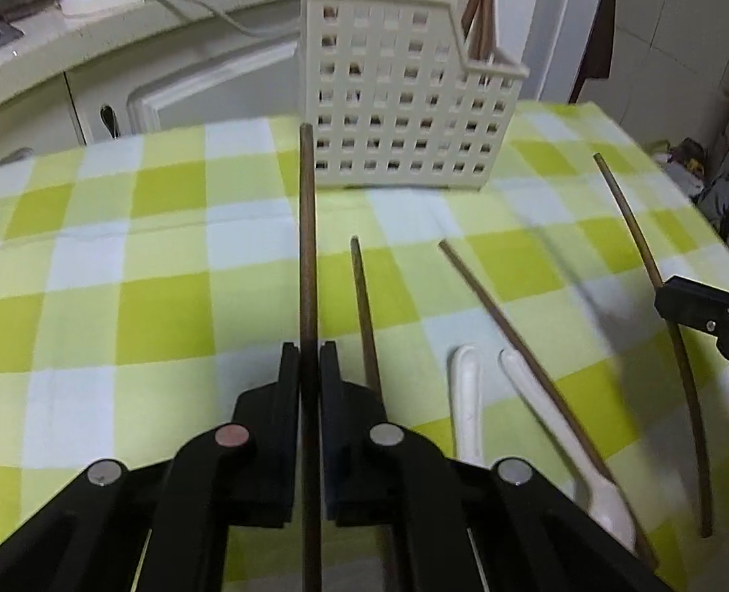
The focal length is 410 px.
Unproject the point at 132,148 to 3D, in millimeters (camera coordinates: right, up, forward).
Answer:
(-197, 125, 297)

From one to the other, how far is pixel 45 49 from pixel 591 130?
1.993 feet

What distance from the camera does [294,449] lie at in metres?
0.08

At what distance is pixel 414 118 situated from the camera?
24.7 centimetres

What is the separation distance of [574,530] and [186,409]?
17.7cm

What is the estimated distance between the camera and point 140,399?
0.594 ft

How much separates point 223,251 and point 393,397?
0.14 metres

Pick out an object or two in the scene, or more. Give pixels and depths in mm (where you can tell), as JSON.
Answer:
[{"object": "green-and-white checked cloth", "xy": [77, 297], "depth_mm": 207}, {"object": "cream lattice utensil basket", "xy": [399, 96], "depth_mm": 232}, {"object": "brown chopstick", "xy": [308, 243]}]

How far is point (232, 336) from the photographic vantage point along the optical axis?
0.693 ft

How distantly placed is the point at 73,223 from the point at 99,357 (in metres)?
0.12

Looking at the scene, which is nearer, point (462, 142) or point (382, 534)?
point (382, 534)

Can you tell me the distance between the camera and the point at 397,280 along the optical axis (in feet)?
0.82

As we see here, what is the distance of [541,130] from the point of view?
0.40 metres

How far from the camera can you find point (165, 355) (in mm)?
198

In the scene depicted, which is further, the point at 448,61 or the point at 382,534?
the point at 448,61

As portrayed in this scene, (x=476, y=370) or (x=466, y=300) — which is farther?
(x=466, y=300)

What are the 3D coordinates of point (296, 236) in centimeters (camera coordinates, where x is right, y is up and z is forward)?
(-4.3, 3.8, 25.9)

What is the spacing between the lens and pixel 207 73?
0.47 meters
